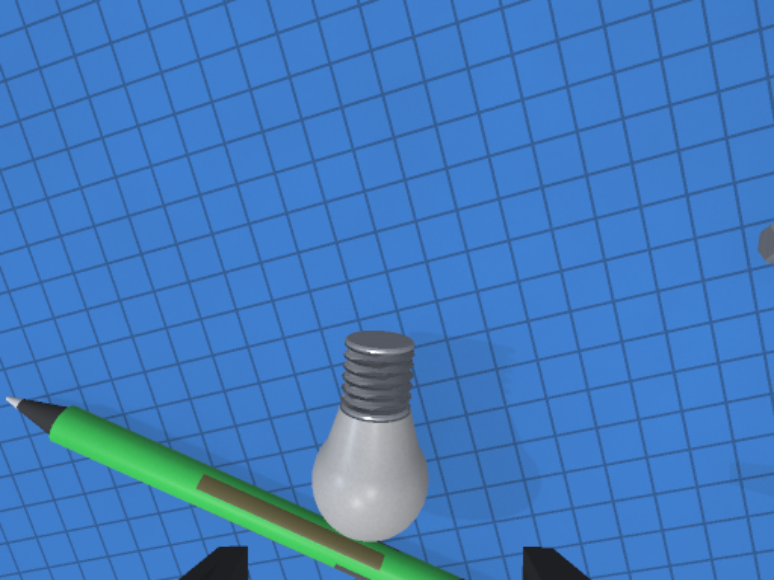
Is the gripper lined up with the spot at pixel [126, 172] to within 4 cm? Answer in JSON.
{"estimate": false}
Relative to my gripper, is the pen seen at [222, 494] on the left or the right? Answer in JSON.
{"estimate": "left"}
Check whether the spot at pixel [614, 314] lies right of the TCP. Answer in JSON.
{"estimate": true}
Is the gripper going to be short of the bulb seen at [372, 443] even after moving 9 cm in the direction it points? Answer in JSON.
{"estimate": false}
